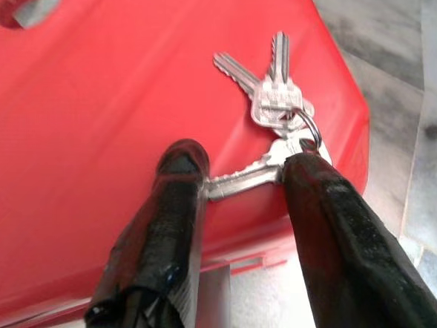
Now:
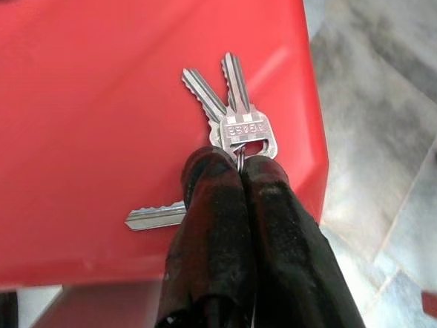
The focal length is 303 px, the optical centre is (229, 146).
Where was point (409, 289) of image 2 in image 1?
out of view
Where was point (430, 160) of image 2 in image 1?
[422, 137]
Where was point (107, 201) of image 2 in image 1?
hidden
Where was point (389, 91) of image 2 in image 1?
[366, 82]
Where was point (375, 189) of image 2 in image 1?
[380, 175]
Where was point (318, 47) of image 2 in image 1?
hidden
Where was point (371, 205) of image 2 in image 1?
[380, 191]
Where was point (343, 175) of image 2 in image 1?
hidden
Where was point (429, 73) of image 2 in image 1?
[397, 60]
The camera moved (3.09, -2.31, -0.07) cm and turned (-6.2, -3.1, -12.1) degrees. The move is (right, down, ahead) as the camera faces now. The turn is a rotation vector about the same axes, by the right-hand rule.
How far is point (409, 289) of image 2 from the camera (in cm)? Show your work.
Same point in image 1: out of view, so can't triangulate
Estimated depth ≈ 51.5 cm
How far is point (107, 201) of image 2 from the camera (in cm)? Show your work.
Same point in image 1: hidden, so can't triangulate
Estimated depth ≈ 10.7 cm
